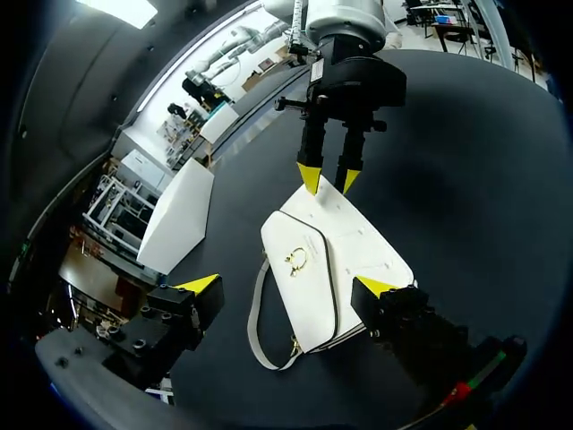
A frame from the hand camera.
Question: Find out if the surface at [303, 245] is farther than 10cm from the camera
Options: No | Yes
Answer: Yes

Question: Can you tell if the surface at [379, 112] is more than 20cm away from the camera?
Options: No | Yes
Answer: Yes

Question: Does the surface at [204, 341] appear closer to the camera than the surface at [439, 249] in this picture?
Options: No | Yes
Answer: No

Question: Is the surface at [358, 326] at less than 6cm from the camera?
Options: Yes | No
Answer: No

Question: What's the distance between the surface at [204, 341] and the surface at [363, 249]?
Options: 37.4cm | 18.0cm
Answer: 37.4cm

